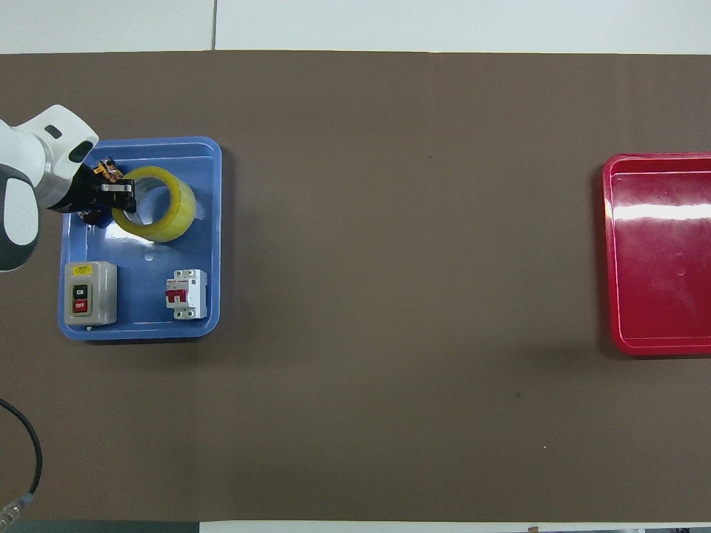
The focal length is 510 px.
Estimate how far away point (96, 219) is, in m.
0.844
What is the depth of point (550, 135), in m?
0.884
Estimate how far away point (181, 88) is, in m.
0.887
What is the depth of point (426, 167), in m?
0.878
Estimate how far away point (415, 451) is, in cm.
82.1
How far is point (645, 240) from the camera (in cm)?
85.4
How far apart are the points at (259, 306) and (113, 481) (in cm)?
35.7
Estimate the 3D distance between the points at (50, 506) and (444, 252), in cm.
75.3
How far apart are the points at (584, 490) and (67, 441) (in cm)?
83.7
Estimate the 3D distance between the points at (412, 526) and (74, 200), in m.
0.682
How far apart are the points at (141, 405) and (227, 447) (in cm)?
16.0
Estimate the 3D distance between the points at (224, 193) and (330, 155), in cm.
18.7
